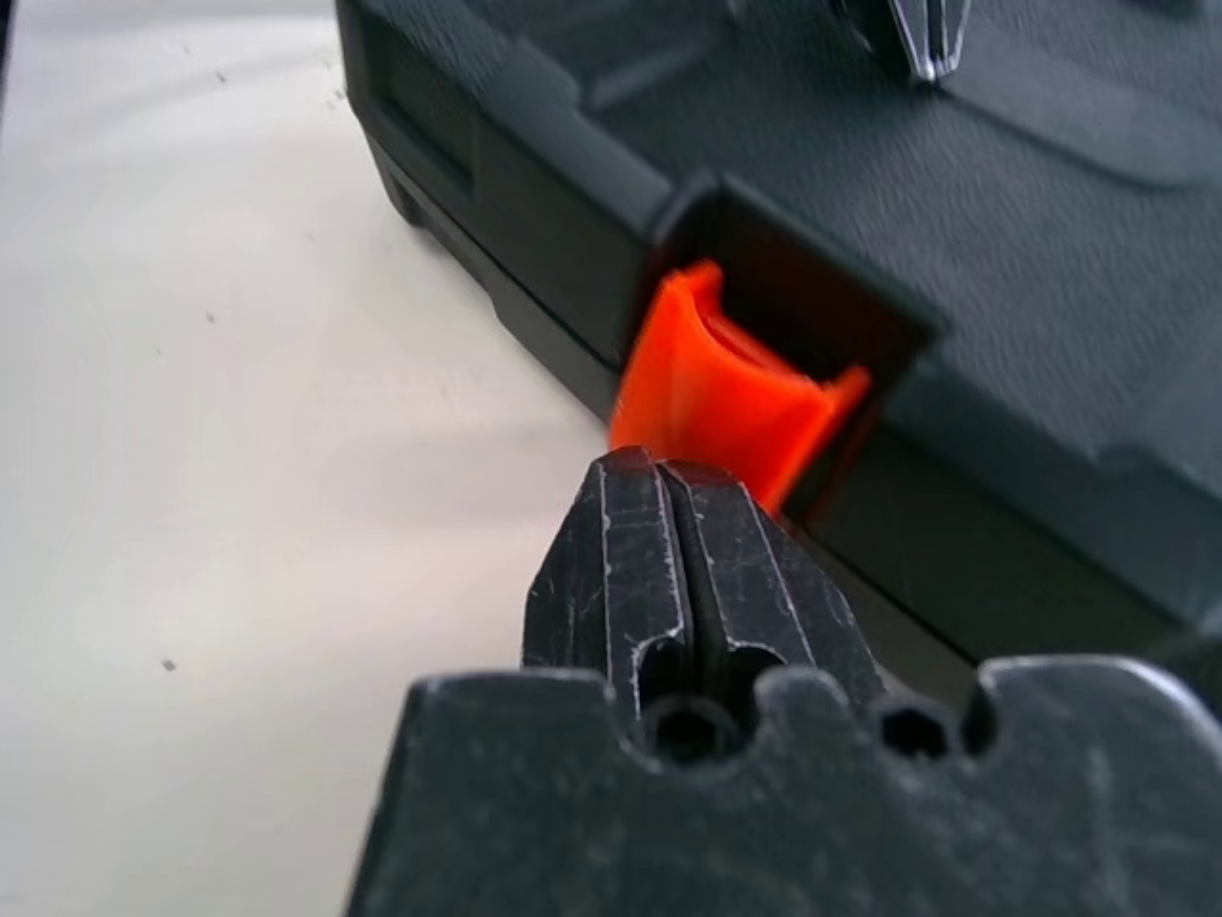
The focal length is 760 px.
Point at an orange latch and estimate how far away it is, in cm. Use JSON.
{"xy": [736, 392], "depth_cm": 9.6}
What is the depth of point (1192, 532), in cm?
7.4
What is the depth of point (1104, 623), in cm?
7.8
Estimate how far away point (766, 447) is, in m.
0.099
